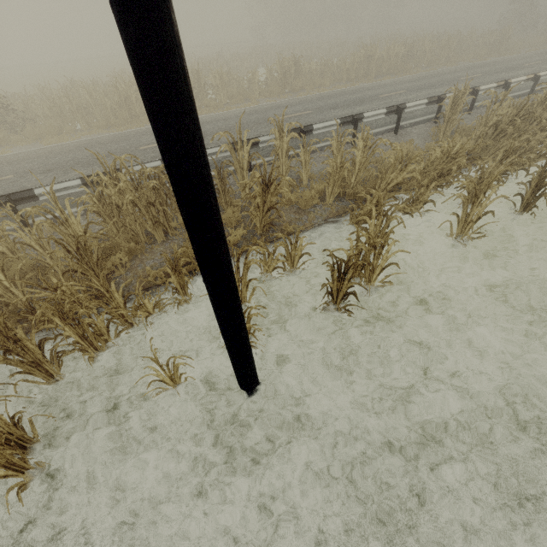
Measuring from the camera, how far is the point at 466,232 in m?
5.95

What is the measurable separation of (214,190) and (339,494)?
370cm

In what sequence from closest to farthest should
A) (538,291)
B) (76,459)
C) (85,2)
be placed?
(76,459), (538,291), (85,2)

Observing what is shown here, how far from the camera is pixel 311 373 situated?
14.4 ft

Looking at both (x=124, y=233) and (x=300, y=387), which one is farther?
(x=124, y=233)

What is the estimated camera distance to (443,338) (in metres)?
4.76

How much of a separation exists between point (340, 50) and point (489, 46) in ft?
42.6

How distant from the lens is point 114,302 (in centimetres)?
445

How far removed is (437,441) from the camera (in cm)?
362

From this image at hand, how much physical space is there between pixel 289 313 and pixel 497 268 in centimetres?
471

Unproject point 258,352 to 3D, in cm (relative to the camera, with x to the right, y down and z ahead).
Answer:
(-26, 136, 470)

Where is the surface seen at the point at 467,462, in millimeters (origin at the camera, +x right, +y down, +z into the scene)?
(2432, 2378, 3436)

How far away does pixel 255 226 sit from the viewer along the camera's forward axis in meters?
6.26

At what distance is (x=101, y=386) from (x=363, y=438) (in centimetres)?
404

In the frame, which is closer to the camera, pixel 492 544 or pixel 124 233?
pixel 492 544

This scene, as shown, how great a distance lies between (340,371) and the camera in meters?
4.39

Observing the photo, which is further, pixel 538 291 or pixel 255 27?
pixel 255 27

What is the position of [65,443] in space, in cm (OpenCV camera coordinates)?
(-289, 236, 380)

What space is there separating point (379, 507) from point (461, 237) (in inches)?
213

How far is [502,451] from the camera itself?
11.5 ft

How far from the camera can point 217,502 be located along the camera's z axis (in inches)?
128

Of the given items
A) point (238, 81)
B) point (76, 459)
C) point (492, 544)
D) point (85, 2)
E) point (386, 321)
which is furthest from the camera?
point (85, 2)
